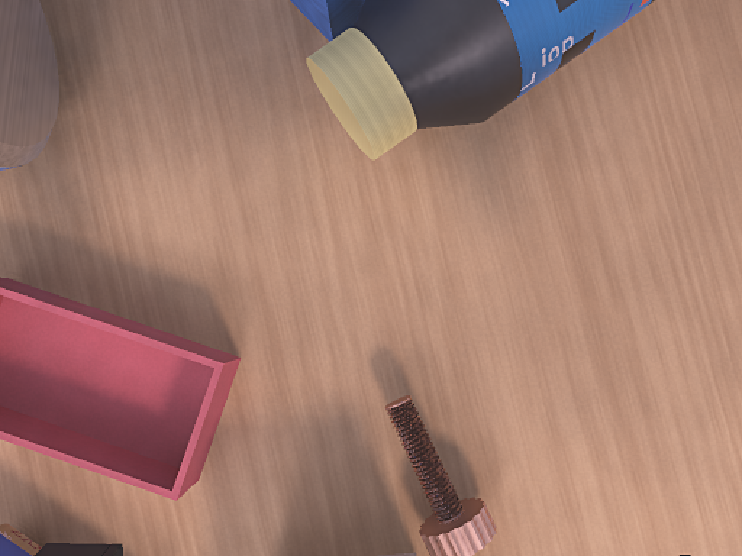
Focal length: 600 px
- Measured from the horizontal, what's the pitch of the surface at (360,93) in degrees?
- 15°
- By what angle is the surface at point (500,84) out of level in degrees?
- 62°
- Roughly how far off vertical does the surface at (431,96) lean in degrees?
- 34°
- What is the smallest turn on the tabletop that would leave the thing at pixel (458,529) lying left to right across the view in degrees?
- 65°
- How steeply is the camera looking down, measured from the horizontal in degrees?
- 87°
